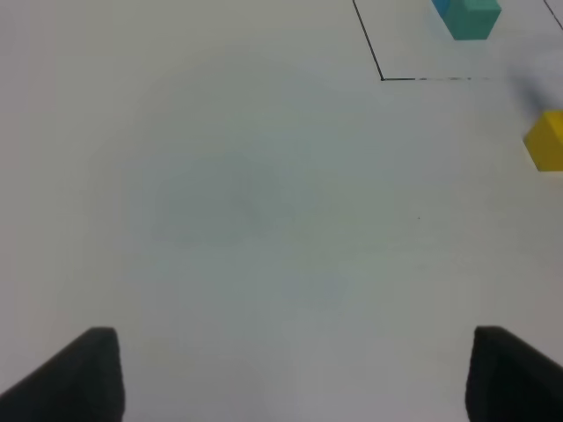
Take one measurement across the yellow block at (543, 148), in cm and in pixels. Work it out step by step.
Actual size ≈ 5.2 cm
Edges: (543, 112), (543, 170)
Apparent size = 170 - 112 = 58 px
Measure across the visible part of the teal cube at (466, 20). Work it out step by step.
Actual size ≈ 5.7 cm
Edges: (443, 20), (496, 20)
Apparent size = 496 - 443 = 53 px
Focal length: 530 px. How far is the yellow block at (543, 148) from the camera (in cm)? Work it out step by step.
Depth = focal length · actual size / apparent size = 530 · 5.2 / 58 = 47.5 cm
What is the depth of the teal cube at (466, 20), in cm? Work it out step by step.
Depth = focal length · actual size / apparent size = 530 · 5.7 / 53 = 57.0 cm
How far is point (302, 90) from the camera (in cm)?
50.9
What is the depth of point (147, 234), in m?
0.400
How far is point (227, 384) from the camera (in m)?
0.336
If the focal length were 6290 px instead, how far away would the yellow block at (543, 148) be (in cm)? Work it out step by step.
Depth = focal length · actual size / apparent size = 6290 · 5.2 / 58 = 563.9 cm
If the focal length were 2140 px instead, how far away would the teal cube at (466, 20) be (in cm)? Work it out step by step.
Depth = focal length · actual size / apparent size = 2140 · 5.7 / 53 = 230.2 cm
